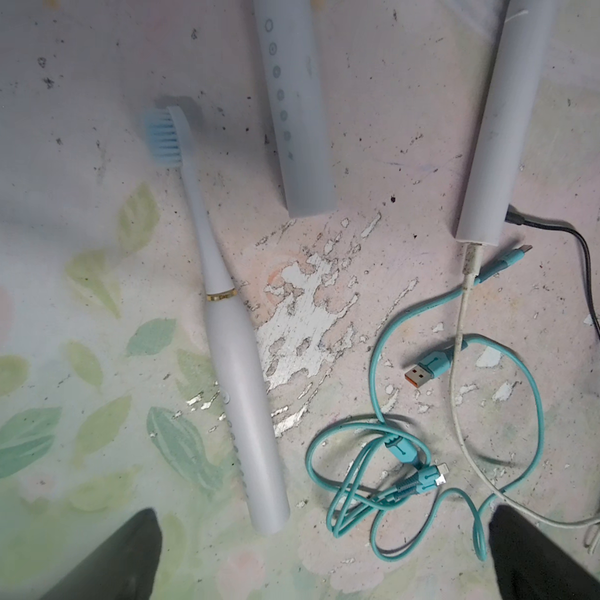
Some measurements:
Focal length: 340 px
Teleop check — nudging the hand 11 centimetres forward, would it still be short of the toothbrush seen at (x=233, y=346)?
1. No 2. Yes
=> 1. No
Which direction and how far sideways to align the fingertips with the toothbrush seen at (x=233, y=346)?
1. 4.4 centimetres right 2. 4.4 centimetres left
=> 2. 4.4 centimetres left
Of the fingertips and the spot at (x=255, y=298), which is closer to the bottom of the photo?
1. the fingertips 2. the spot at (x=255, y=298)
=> 1. the fingertips
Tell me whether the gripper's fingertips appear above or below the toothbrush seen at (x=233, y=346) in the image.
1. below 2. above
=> 1. below
